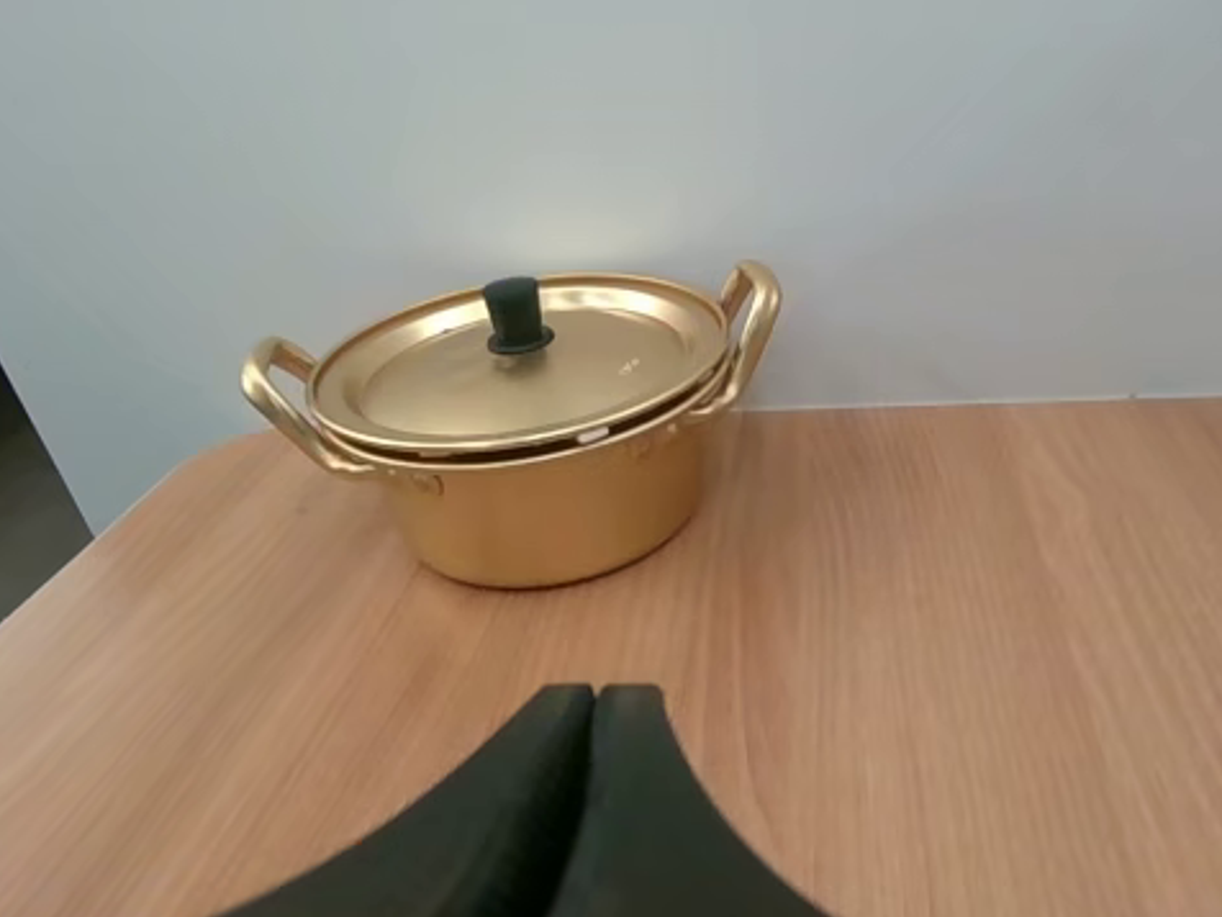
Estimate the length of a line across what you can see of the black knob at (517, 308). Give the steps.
Actual size ≈ 3.0 cm
Edge pixels: (516, 277), (520, 354)
Size in pixels = √((520 - 516)² + (354 - 277)²) = 77 px
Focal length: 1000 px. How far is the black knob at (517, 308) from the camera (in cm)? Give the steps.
Distance = focal length × actual size / size in pixels = 1000 × 3.0 / 77 = 39.0 cm
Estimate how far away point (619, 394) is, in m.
0.358
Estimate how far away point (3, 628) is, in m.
0.401
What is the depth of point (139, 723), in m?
0.341
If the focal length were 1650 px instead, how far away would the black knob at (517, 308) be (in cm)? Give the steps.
Distance = focal length × actual size / size in pixels = 1650 × 3.0 / 77 = 64.3 cm
